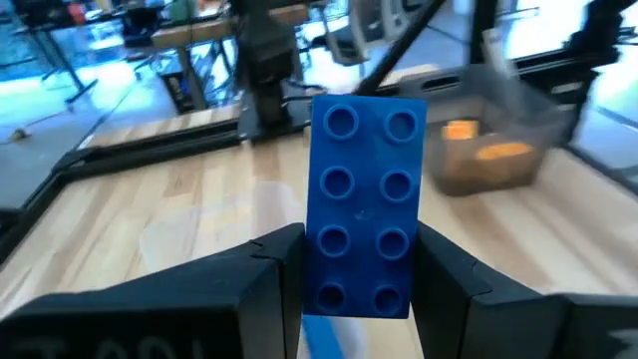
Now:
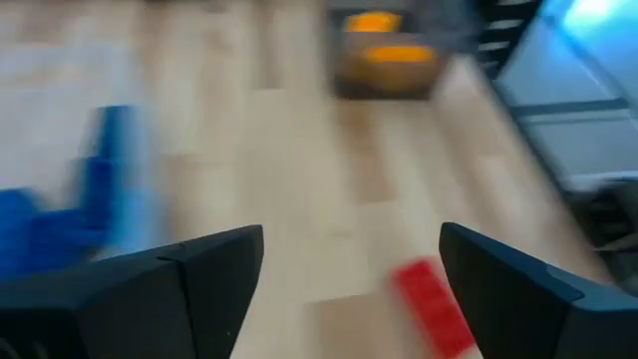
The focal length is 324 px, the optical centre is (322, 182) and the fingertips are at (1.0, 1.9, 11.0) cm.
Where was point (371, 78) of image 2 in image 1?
[479, 175]
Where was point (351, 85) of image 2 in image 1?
[463, 184]
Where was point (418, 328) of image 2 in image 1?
out of view
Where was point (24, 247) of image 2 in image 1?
out of view
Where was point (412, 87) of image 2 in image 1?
[517, 175]
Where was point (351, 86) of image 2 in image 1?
[463, 185]
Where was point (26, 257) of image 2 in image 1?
out of view
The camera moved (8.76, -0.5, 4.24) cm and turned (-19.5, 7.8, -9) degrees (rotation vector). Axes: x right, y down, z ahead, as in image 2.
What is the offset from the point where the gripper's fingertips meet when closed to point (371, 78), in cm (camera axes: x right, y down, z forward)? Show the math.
Same point in image 1: (479, 175)
Lens distortion: small
Without the rotation = (479, 175) rotated by (19.5, -7.8, 9) degrees = (442, 85)
Shift in x = 442 - 371 = 71 px
Pixels from centre = 442 - 322 = 120 px
Depth = (focal length · move right - pixels from centre · move ahead) / shift = (324 · 8.76 - 120 · 4.24) / 71 = (2838.24 - 508.8) / 71 = 2329.44 / 71 = 32.8 cm
Right of the camera = (x - centre x) · depth / focal length = (371 - 322) · 32.8 / 324 = 5.0 cm
Down from the camera = (y - centre y) · depth / focal length = (78 - 182) · 32.8 / 324 = -10.5 cm
From the fingertips = (right, down, depth) - fingertips = (5.0, -10.5, 32.8) - (1.0, 1.9, 11.0) = (4.0, -12.4, 21.8) cm
Between the fingers? no
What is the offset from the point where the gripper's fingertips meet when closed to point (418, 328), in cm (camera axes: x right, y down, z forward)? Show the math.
Same point in image 1: out of view, so can't triangulate
Depth ≈ 22.1 cm
Right of the camera = (x - centre x) · depth / focal length = (418 - 322) · 22.1 / 324 = 6.5 cm
Down from the camera = (y - centre y) · depth / focal length = (328 - 182) · 22.1 / 324 = 10.0 cm
From the fingertips = (right, down, depth) - fingertips = (6.5, 10.0, 22.1) - (1.0, 1.9, 11.0) = (5.5, 8.1, 11.1) cm
Between the fingers? no
